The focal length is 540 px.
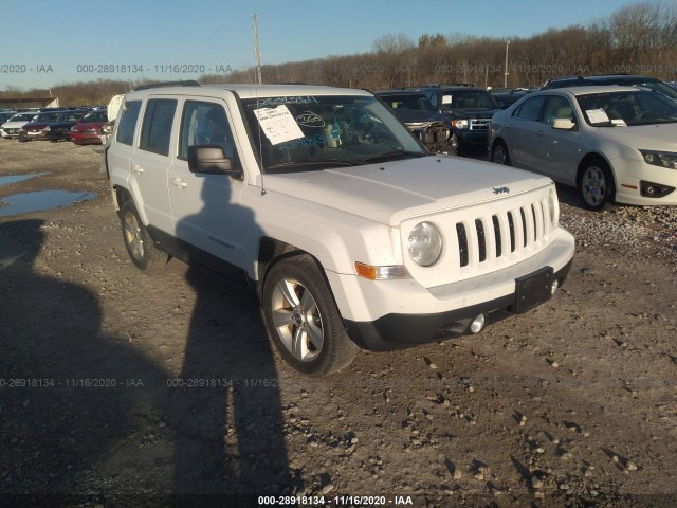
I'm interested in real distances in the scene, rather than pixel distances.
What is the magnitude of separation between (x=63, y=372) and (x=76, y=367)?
0.28 feet

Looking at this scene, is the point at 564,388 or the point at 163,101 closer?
the point at 564,388

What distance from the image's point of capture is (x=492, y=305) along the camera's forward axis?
3.08m

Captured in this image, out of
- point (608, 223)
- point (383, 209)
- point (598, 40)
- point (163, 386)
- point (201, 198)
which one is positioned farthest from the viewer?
point (598, 40)

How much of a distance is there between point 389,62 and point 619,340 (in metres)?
56.9

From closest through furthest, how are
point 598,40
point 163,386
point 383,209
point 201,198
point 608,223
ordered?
point 383,209 < point 163,386 < point 201,198 < point 608,223 < point 598,40

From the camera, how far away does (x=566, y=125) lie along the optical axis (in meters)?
7.60

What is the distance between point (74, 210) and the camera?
9945 millimetres

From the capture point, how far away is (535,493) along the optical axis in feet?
8.40

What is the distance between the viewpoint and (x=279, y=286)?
358 centimetres

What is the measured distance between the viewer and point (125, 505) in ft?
8.48

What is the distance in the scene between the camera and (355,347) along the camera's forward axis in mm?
3383

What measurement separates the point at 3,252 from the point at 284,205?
559 centimetres

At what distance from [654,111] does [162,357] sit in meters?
7.38

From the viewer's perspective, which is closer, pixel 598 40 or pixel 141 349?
pixel 141 349

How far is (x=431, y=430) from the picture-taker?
10.1ft

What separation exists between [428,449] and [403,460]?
17 centimetres

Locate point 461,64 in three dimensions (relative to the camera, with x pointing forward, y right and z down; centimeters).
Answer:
(5669, 1298, -1999)

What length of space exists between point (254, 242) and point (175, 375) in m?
1.09

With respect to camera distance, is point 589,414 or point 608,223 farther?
point 608,223

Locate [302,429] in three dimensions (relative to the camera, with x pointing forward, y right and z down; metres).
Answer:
(3.12, -0.21, 1.02)

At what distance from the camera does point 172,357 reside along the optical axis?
13.3 feet

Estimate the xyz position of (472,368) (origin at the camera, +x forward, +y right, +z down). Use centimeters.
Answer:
(370, 92, 79)
